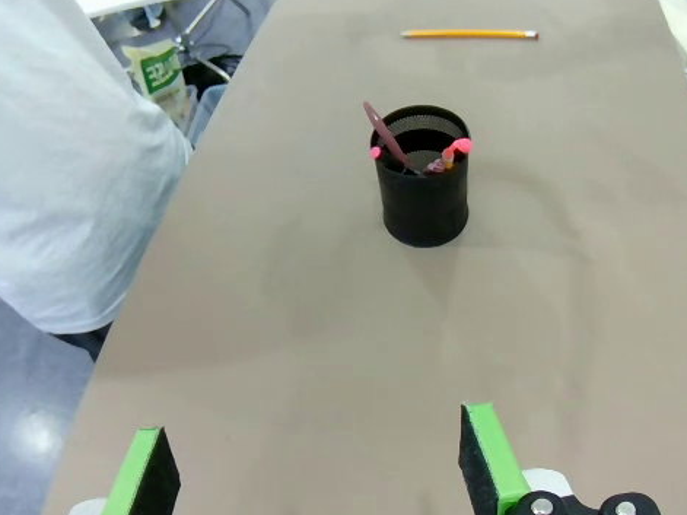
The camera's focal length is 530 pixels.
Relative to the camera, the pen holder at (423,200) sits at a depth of 43 cm.
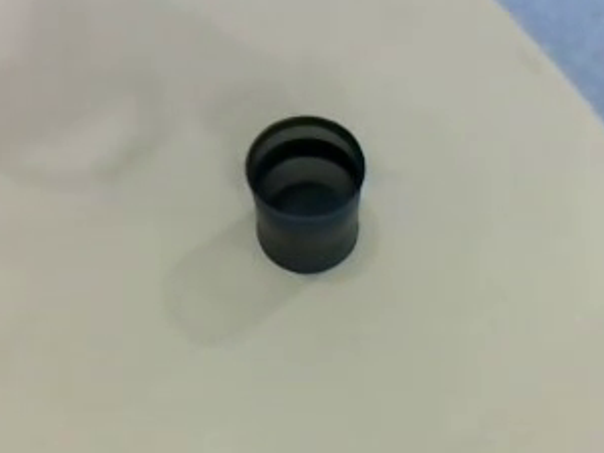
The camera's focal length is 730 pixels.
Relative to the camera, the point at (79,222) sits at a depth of 60 cm.
